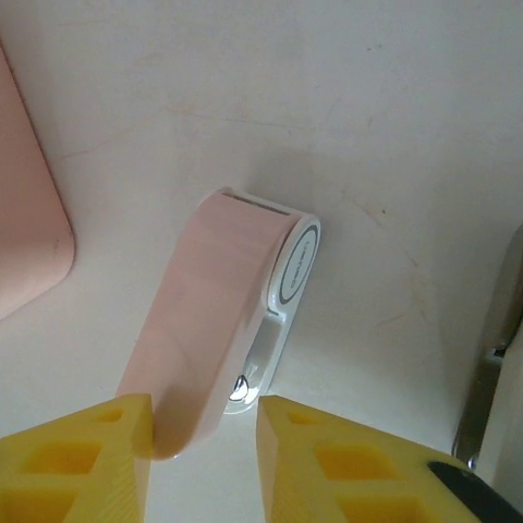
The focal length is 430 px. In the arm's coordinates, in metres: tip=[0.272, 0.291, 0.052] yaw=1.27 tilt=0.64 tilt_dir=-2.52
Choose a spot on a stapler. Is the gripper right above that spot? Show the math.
Stapler: pixel (214, 305)
Where the gripper would land: (205, 414)
Error right in the image ≈ 0.000 m
Error up in the image ≈ 0.023 m
Image right, in the arm's axes = (cos(yaw), sin(yaw)) = (cos(1.27), sin(1.27)) = (0.296, 0.955)
Image up, in the arm's axes = (-sin(yaw), cos(yaw)) = (-0.955, 0.296)
Move = error right × image right + error up × image up = 0.000 × (0.296, 0.955) + 0.023 × (-0.955, 0.296) = (-0.022, 0.007) m
New position = tip + move = (0.272, 0.291) + (-0.022, 0.007) = (0.250, 0.298) m
Length of the move = √((-0.022)² + 0.007²) = 0.023 m
Lined up (within 0.02 m)? 0.023 ≥ 0.02, so no
